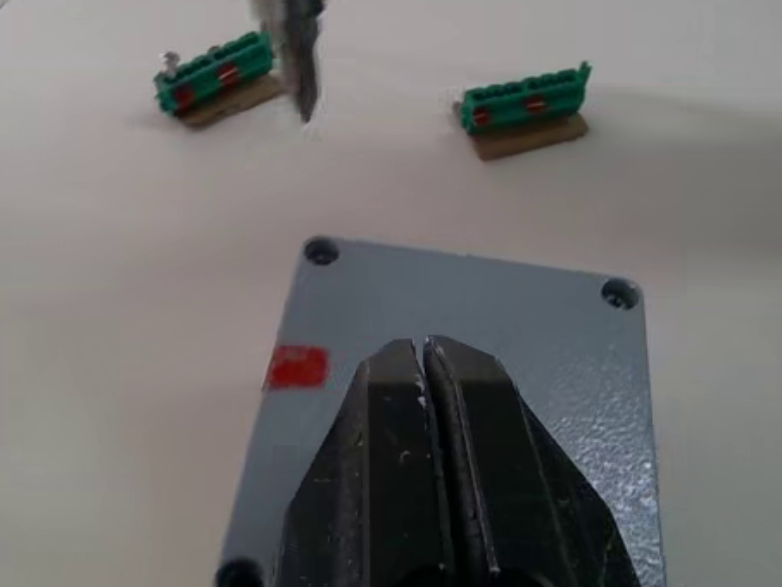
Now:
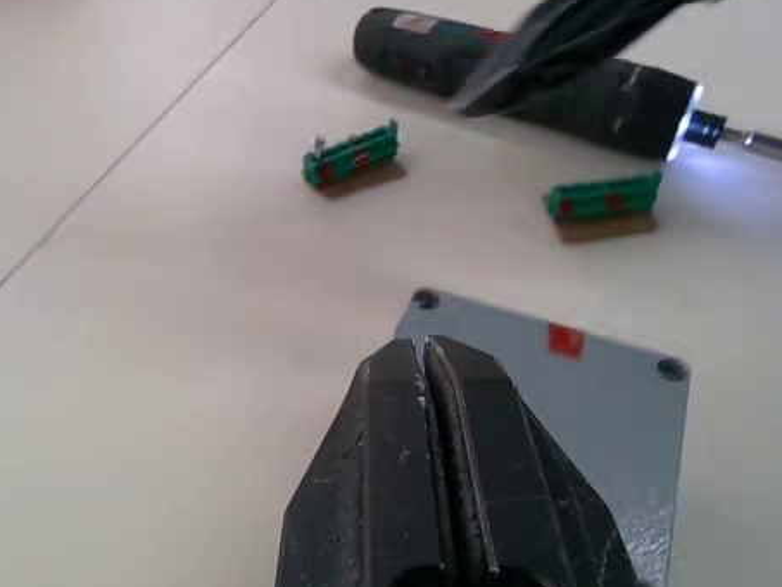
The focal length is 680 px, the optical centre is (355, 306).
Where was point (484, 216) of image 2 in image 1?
[384, 135]
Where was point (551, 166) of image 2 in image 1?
[458, 62]
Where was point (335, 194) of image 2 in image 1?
[199, 123]
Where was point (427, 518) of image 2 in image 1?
on the gripper
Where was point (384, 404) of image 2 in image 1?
on the gripper
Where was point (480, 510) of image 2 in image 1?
on the gripper
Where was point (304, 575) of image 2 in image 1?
on the gripper
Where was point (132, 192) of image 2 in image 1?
out of view
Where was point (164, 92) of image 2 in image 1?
out of view
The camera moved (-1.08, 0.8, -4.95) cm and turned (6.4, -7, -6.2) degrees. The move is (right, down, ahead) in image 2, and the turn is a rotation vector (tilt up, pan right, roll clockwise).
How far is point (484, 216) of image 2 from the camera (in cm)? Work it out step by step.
Same point in image 1: (384, 135)
Lens distortion: small
Without the rotation = (384, 135) rotated by (-6.4, 7, 6.2) degrees = (481, 221)
Shift in y = 221 - 216 = 5 px, too small to triangulate
Depth by eye ≈ 29.2 cm
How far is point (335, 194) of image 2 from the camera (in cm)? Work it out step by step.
Same point in image 1: (199, 123)
Lens distortion: small
Without the rotation = (199, 123) rotated by (-6.4, 7, 6.2) degrees = (303, 194)
Shift in x = 303 - 335 = -32 px
Pixels from centre = 303 - 355 = -52 px
Depth = (focal length × move right - pixels from centre × move ahead) / shift = (680 × (-1.08) - (-52) × (-4.95)) / (-32) = (-734.4 - 257.4) / (-32) = -991.8 / (-32) = 31.0 cm
